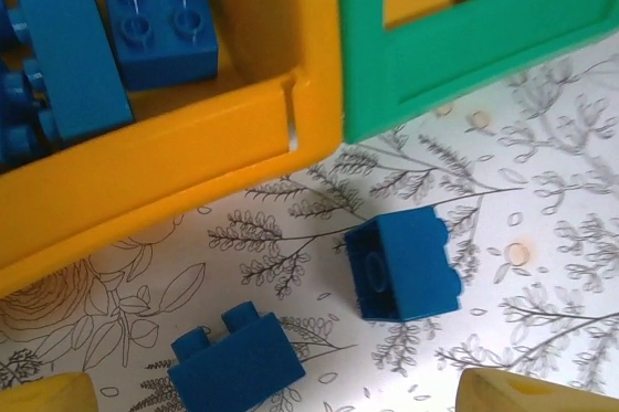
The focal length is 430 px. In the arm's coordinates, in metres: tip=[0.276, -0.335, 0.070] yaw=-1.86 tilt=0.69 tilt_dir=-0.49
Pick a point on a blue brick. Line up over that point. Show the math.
Blue brick: pixel (166, 46)
Where the gripper would land: (264, 379)
Offset right in the image ≈ -0.030 m
Offset up in the image ≈ 0.100 m
Image right, in the arm's axes = (cos(yaw), sin(yaw)) = (cos(-1.86), sin(-1.86)) = (-0.285, -0.958)
Image up, in the arm's axes = (-sin(yaw), cos(yaw)) = (0.958, -0.285)
Move = offset right × image right + offset up × image up = -0.030 × (-0.285, -0.958) + 0.100 × (0.958, -0.285) = (0.104, 0.000) m
Goal = tip + move = (0.276, -0.335) + (0.104, 0.000) = (0.380, -0.335) m
Length of the move = √(0.104² + 0.000²) = 0.104 m
Lined up before moving (within 0.02 m)? 0.104 ≥ 0.02, so no
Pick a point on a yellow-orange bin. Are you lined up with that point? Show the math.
Yellow-orange bin: pixel (205, 140)
Where the gripper would land: (264, 379)
Offset right in the image ≈ -0.017 m
Offset up in the image ≈ 0.061 m
Image right, in the arm's axes = (cos(yaw), sin(yaw)) = (cos(-1.86), sin(-1.86)) = (-0.285, -0.958)
Image up, in the arm's axes = (-sin(yaw), cos(yaw)) = (0.958, -0.285)
Move = offset right × image right + offset up × image up = -0.017 × (-0.285, -0.958) + 0.061 × (0.958, -0.285) = (0.063, -0.001) m
Goal = tip + move = (0.276, -0.335) + (0.063, -0.001) = (0.339, -0.336) m
Length of the move = √(0.063² + (-0.001)²) = 0.063 m
Lined up (within 0.02 m)? 0.063 ≥ 0.02, so no
